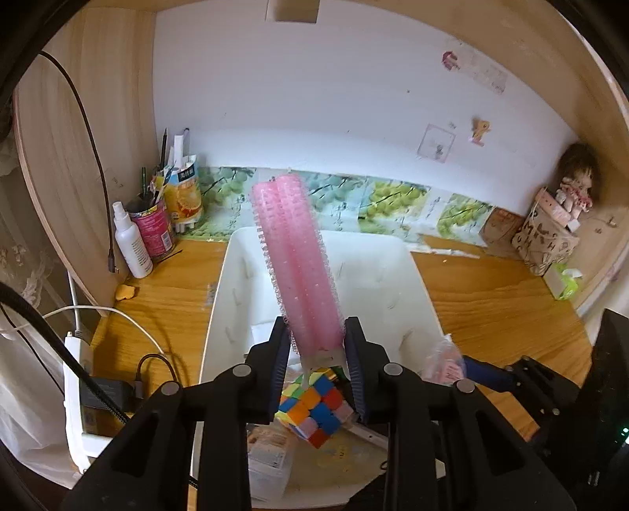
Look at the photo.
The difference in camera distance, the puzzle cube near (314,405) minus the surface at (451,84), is -4.6 inches.
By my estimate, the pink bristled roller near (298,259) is 3.8 inches from the camera.
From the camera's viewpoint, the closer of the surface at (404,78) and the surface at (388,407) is the surface at (388,407).
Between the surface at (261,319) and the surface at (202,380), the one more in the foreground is the surface at (202,380).
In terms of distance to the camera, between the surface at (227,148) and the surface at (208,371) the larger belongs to the surface at (227,148).
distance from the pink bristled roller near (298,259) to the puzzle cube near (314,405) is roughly 6.1 inches
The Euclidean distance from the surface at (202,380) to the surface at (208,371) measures 0.6 inches.
